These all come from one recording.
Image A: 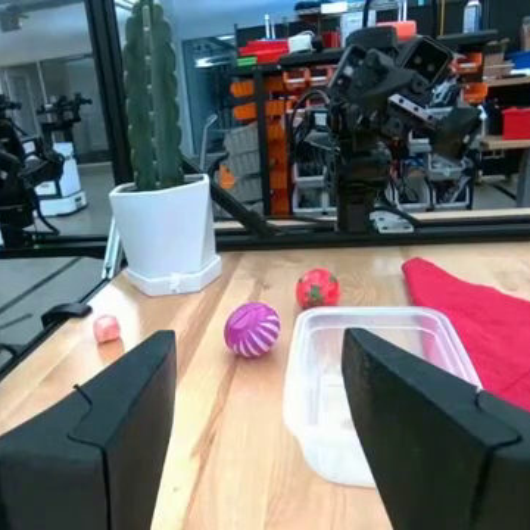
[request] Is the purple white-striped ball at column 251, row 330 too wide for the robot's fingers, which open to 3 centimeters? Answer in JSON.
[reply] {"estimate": true}
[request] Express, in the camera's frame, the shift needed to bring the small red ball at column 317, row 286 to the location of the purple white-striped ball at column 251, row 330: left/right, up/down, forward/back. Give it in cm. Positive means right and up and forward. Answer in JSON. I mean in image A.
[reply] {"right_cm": -7.7, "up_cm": -3.8, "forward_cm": -6.8}
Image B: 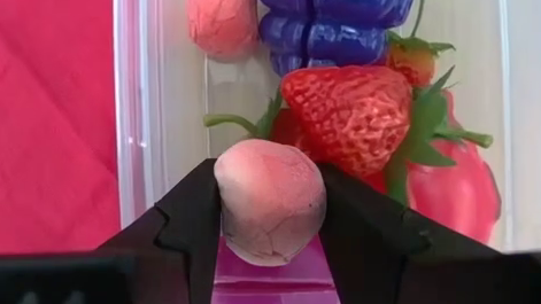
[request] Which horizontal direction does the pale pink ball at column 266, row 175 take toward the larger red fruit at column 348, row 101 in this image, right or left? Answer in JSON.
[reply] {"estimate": "right"}
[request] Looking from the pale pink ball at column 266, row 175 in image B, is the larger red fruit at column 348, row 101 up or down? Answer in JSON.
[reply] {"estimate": "up"}
